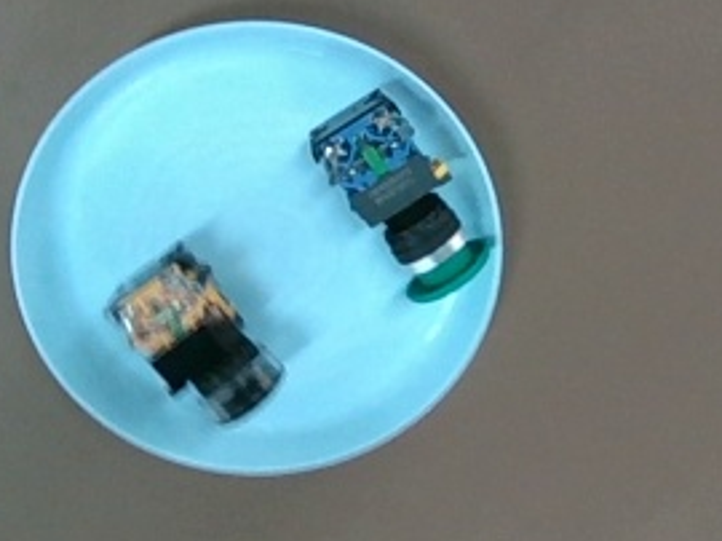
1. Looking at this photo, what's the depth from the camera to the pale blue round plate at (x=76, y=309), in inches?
15.9 inches.
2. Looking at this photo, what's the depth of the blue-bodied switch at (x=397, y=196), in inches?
15.2 inches.
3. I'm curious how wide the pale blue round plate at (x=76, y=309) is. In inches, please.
7.2 inches.
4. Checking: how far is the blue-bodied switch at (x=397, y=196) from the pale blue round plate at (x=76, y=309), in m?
0.135 metres.
